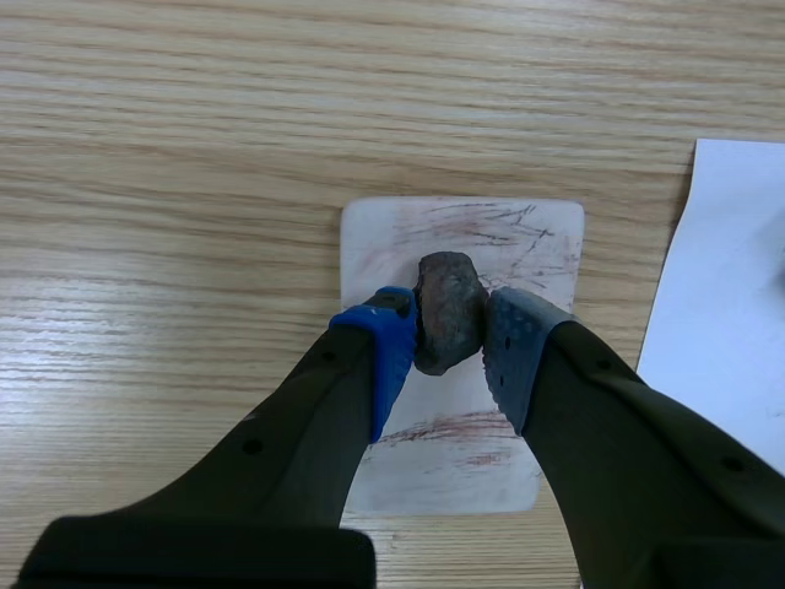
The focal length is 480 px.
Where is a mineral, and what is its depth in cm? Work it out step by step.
Position in the image: (449, 311)
Edge pixels: (420, 313), (483, 313)
Apparent size = 483 - 420 = 63 px
Actual size ≈ 1.8 cm
Distance from the camera = focal length × actual size / apparent size = 480 × 1.8 / 63 = 13.7 cm
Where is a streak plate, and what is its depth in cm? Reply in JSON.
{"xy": [380, 244], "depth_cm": 12.1}
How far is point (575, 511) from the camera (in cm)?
10.2
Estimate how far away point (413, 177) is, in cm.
12.1
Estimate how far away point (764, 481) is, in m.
0.067
